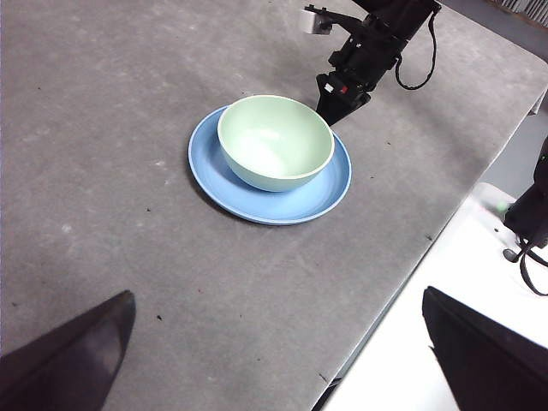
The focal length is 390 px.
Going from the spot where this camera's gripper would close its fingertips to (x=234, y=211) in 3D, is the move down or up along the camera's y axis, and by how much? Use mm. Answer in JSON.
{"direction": "up", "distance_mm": 24}

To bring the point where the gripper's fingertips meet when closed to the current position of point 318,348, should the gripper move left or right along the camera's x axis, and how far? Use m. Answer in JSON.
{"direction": "right", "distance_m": 0.035}

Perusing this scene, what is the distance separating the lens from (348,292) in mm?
410

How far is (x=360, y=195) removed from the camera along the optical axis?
19.51 inches

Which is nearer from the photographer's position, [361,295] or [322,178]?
[361,295]

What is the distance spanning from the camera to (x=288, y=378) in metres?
0.35

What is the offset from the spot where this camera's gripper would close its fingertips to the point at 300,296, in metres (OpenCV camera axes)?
(0.019, 0.063, 0.273)

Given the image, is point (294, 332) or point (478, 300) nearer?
point (294, 332)

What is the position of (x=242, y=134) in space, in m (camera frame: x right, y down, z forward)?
(-0.048, -0.091, 0.494)

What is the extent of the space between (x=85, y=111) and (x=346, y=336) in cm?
41.0

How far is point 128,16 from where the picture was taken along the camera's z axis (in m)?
0.63

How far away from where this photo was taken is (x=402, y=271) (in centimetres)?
43.7

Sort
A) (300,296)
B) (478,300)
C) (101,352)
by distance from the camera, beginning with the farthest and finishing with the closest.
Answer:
(478,300) > (300,296) > (101,352)

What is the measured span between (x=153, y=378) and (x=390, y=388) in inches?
8.31

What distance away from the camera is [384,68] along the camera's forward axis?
1.536 feet

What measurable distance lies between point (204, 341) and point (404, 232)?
26.6cm

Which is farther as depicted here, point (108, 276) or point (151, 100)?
point (151, 100)

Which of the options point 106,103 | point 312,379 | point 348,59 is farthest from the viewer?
point 106,103

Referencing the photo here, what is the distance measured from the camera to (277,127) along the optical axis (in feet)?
1.66

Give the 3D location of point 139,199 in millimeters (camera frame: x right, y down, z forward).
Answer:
(-155, -7, 428)

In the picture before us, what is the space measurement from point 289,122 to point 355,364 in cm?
29.5

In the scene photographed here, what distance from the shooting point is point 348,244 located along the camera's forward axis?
44.6cm

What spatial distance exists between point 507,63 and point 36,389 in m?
0.92

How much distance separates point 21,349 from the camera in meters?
0.09

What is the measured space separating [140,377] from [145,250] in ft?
0.40

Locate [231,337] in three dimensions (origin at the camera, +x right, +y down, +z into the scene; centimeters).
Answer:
(-4.5, 12.2, 35.9)

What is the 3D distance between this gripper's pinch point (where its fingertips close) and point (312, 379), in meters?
0.26
